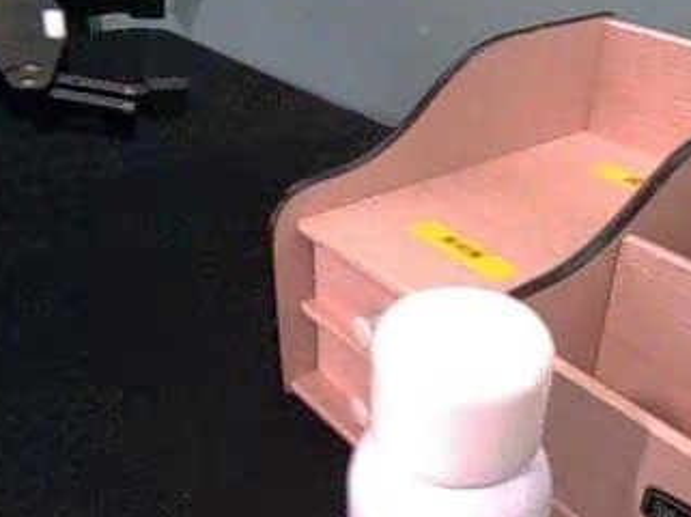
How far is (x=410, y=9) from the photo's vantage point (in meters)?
0.622

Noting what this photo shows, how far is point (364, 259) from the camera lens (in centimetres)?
31.4

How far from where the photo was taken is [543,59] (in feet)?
1.277

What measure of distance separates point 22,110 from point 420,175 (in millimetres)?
175

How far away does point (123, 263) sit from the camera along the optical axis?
0.482 m

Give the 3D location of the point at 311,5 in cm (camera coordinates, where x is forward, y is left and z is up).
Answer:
(71.2, 2.8, 20.3)

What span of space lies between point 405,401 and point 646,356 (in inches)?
6.39

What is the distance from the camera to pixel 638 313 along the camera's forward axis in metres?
0.285

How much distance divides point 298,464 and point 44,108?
18.9 centimetres

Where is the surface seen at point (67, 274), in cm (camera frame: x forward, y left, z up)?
(46.9, 15.2, -1.0)

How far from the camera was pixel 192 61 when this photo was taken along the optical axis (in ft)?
2.677

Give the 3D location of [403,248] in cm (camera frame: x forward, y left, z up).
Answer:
(32.1, -2.2, 0.3)

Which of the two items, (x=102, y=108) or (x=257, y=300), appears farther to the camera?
(x=257, y=300)

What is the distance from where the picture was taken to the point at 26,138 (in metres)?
0.646

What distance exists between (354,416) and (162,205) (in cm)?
26.0

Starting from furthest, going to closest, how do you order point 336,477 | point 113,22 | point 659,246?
point 113,22
point 336,477
point 659,246

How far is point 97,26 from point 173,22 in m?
0.181

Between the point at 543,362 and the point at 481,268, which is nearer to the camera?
the point at 543,362

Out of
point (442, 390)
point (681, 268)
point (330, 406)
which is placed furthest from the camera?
point (330, 406)

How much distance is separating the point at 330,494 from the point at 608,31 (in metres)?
0.247

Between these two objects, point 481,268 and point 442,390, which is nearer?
point 442,390

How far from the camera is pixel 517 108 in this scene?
0.392m

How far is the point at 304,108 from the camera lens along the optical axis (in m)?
0.707
